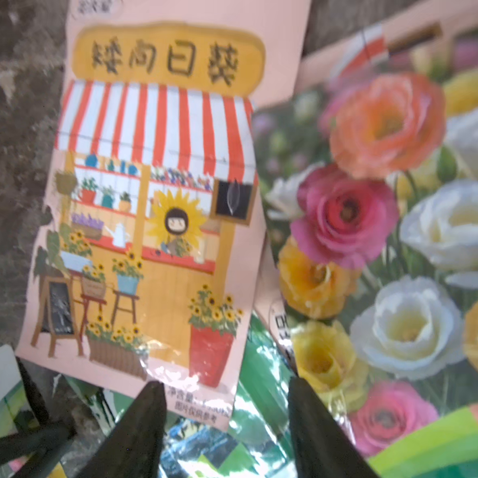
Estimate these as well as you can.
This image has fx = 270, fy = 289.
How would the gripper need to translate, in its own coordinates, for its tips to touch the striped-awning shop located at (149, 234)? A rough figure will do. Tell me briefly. Travel 1 inch left, 1 inch up and 2 inches forward.
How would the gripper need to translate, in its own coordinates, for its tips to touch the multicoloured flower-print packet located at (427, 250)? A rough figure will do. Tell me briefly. Travel 3 inches right, 2 inches up and 1 inch forward.
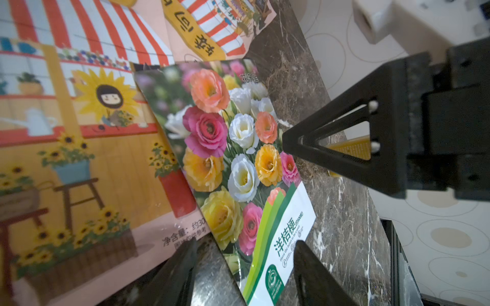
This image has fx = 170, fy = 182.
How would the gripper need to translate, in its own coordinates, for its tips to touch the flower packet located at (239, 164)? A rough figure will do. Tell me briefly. Travel 0 inches left, 1 inch up and 2 inches forward.
